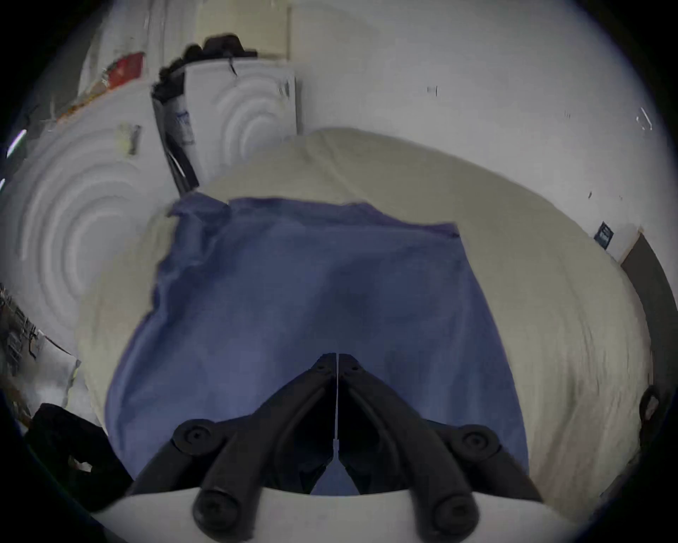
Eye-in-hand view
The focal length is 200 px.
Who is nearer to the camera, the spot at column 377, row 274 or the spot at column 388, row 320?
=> spot at column 388, row 320
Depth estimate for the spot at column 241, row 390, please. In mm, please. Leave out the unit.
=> 132
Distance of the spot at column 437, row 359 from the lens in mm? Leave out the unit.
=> 150
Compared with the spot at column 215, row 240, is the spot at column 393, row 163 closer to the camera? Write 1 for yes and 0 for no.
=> 0
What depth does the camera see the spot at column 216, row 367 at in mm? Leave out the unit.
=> 141
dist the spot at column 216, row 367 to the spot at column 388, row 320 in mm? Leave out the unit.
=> 160
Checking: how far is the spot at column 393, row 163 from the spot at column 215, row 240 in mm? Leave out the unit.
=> 437
